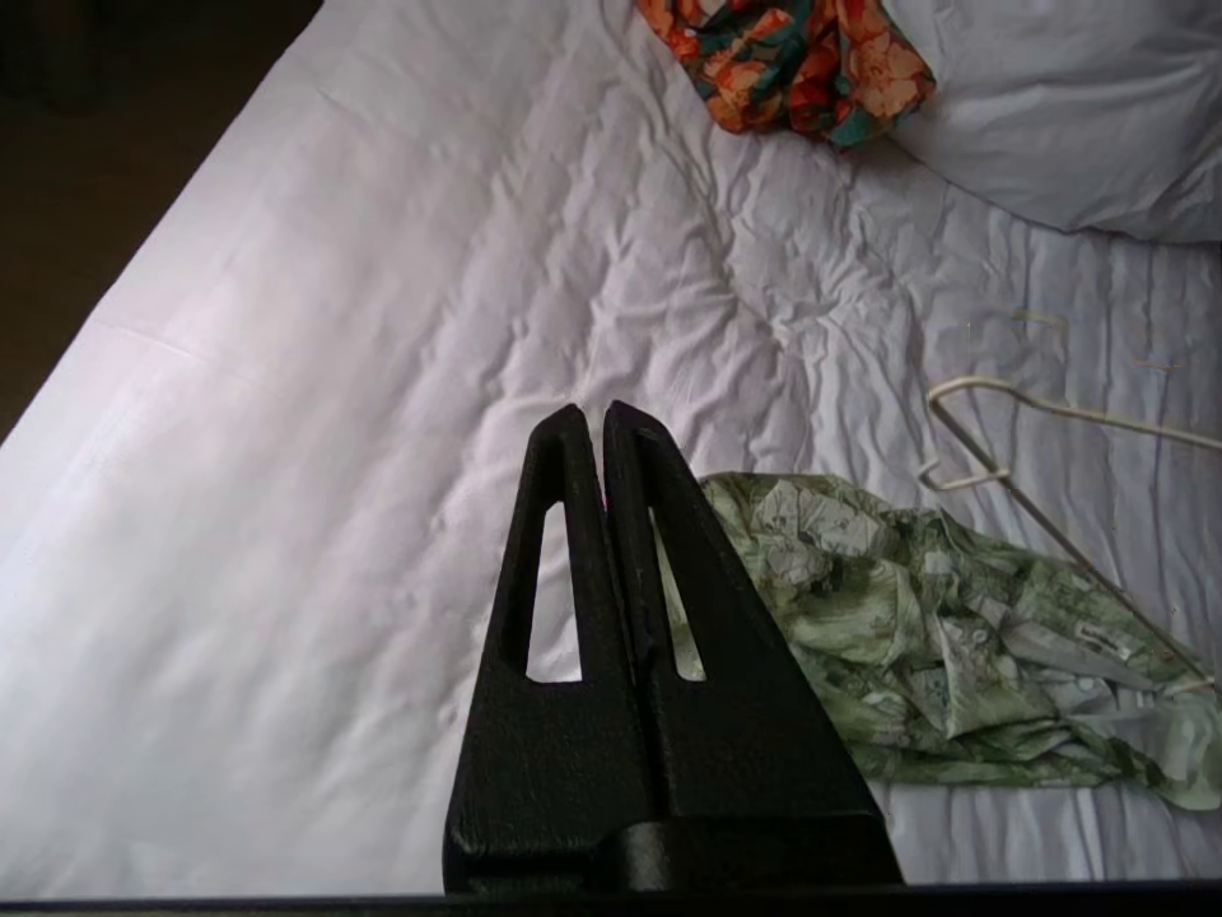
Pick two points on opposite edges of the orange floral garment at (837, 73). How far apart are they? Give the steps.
Actual size ≈ 26.1 cm
Edge pixels: (689, 73), (931, 73)
Apparent size = 931 - 689 = 242 px
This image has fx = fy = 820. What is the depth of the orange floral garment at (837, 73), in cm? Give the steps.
Distance = focal length × actual size / apparent size = 820 × 26.1 / 242 = 88.4 cm
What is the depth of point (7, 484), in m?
0.55
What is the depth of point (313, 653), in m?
0.57
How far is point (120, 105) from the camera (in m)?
1.35
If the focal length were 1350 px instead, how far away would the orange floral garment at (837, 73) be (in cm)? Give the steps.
Distance = focal length × actual size / apparent size = 1350 × 26.1 / 242 = 145.6 cm
